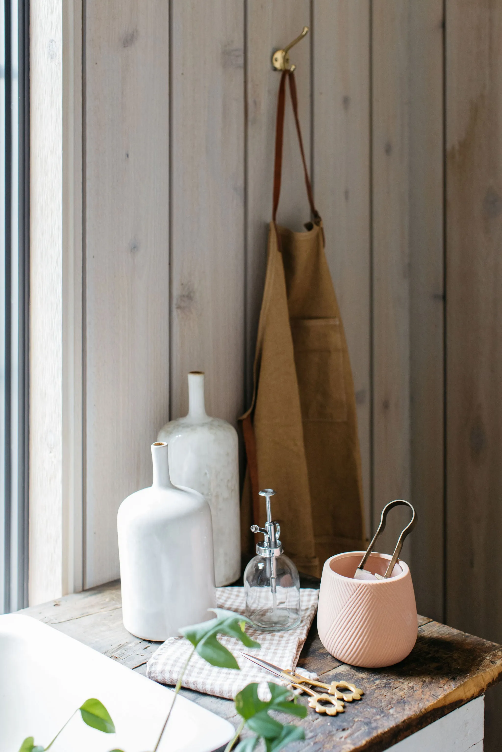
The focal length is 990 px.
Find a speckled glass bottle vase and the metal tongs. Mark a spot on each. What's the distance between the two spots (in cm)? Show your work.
Speckled glass bottle vase: at (208, 473), depth: about 149.8 cm
Metal tongs: at (377, 534), depth: about 128.2 cm
Difference across the image: about 23.6 cm
Depth difference = 149.8 - 128.2 = 21.6 cm
Total distance = sqrt(difference across the image^2 + depth difference^2) = sqrt(23.6^2 + 21.6^2) = 32.0 cm
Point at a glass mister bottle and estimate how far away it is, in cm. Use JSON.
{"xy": [271, 580], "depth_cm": 136.7}
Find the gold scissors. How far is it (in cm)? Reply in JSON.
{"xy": [310, 683], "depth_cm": 119.8}
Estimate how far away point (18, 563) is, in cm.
152.7
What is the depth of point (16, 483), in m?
1.522
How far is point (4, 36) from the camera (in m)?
1.495
